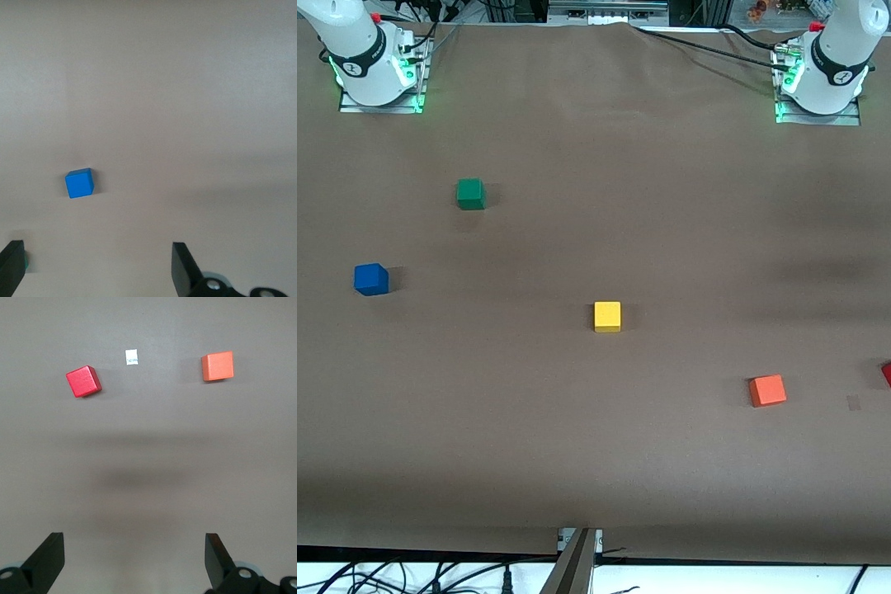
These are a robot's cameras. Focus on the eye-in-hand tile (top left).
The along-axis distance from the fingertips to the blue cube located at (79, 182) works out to 36.2cm.
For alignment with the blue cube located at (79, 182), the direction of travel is left.
